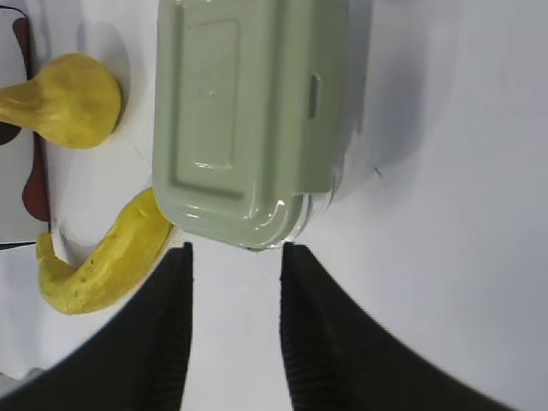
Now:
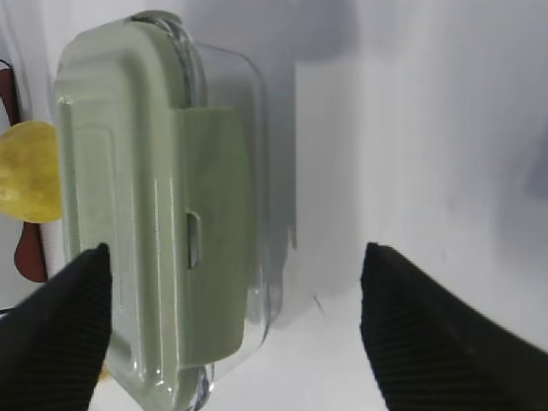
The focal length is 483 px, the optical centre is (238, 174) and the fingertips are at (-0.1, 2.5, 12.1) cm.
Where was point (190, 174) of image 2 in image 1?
[318, 45]
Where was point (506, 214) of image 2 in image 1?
out of view
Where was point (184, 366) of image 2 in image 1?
[297, 193]
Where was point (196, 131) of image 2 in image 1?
[325, 13]
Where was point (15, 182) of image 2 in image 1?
[66, 102]
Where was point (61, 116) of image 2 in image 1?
[174, 18]
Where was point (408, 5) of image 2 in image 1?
out of view
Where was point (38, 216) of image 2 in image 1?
[76, 140]
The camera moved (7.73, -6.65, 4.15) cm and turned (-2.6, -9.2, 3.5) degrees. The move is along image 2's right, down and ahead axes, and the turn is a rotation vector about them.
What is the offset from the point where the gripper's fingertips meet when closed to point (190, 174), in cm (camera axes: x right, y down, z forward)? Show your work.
Match in image 1: (318, 45)
Lens distortion: small
Corrected for the turn = (318, 45) rotated by (2.6, 9.2, -3.5) degrees = (393, 8)
Shift in x = 393 - 190 = 203 px
Pixels from centre = 393 - 238 = 155 px
Depth = (focal length * move right - pixels from centre * move ahead) / shift = (483 * 7.73 - 155 * 4.15) / 203 = (3733.59 - 643.25) / 203 = 3090.34 / 203 = 15.2 cm
Right of the camera = (x - centre x) * depth / focal length = (190 - 238) * 15.2 / 483 = -1.5 cm
Down from the camera = (y - centre y) * depth / focal length = (174 - 174) * 15.2 / 483 = 0.0 cm
From the fingertips = (right, down, depth) - fingertips = (-1.5, 0.0, 15.2) - (-0.1, 2.5, 12.1) = (-1.4, -2.5, 3.1) cm
Between the fingers? no
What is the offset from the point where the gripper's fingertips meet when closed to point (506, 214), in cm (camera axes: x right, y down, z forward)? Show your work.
Match in image 1: out of view, so can't triangulate
Depth by eye ≈ 13.0 cm
Right of the camera = (x - centre x) * depth / focal length = (506 - 238) * 13.0 / 483 = 7.2 cm
Down from the camera = (y - centre y) * depth / focal length = (214 - 174) * 13.0 / 483 = 1.1 cm
From the fingertips = (right, down, depth) - fingertips = (7.2, 1.1, 13.0) - (-0.1, 2.5, 12.1) = (7.3, -1.4, 0.9) cm
Between the fingers? no
